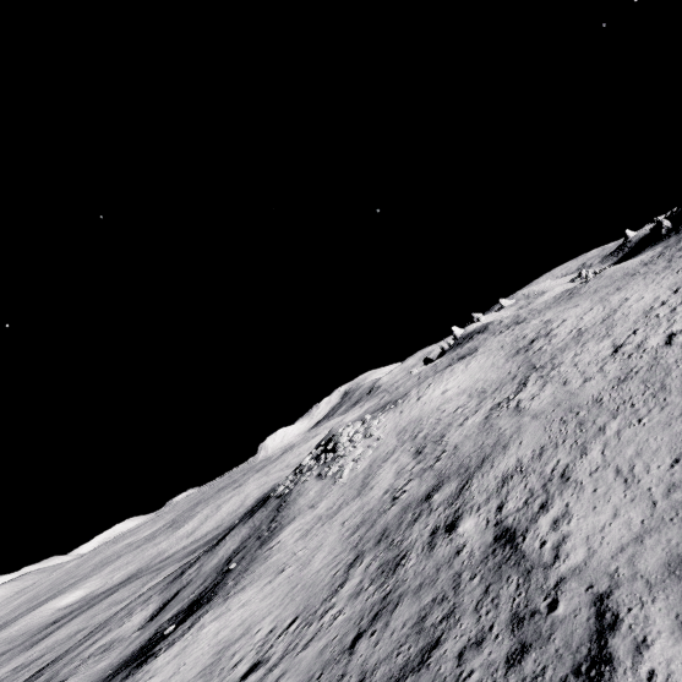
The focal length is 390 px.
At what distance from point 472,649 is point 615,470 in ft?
27.2

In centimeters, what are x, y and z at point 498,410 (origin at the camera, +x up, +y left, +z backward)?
(-479, -1080, -2620)

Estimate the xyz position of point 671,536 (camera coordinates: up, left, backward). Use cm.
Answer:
(-543, -915, -1045)

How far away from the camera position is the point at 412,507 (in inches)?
844

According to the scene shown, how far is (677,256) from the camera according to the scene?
115 feet

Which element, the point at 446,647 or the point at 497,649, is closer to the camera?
the point at 497,649

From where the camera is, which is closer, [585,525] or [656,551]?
[656,551]

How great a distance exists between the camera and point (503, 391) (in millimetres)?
28920

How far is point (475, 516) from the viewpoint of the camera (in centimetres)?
1709

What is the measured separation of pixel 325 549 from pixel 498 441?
12.0 metres

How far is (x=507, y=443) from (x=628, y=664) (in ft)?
44.5

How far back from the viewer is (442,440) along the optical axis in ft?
90.2

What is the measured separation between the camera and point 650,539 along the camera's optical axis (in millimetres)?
10792

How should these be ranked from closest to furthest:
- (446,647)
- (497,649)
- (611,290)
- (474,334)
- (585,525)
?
(497,649) → (446,647) → (585,525) → (611,290) → (474,334)

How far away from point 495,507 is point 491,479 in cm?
241

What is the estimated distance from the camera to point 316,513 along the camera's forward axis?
29.9 meters

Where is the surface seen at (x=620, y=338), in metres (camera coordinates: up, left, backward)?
(0.11, -18.35, -24.84)

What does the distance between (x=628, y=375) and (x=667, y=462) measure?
8.28 meters

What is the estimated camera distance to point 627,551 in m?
10.9

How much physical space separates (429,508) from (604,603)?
10685mm

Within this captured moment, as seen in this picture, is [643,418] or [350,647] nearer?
[350,647]

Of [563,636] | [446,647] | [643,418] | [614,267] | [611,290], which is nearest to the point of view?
[563,636]

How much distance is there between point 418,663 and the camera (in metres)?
11.7
